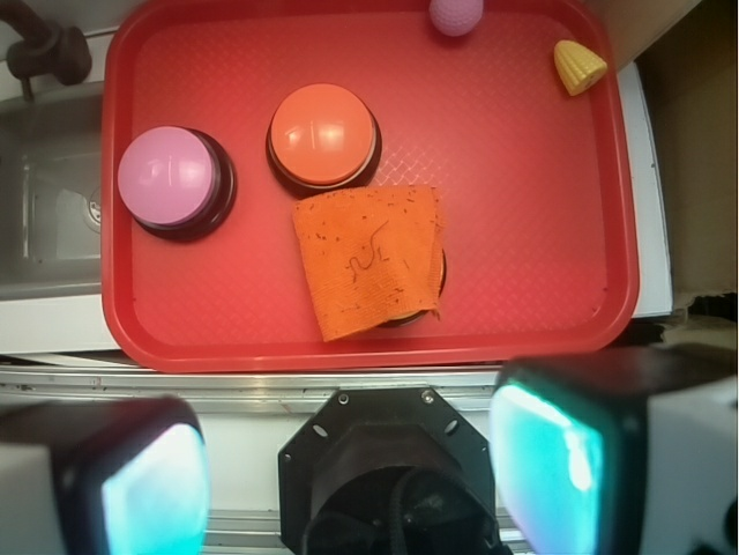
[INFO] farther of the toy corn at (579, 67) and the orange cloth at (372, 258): The toy corn
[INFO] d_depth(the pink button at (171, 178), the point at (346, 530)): 67mm
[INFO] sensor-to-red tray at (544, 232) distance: 296mm
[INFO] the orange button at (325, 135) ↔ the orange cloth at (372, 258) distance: 97mm
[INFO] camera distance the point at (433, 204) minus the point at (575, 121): -47mm
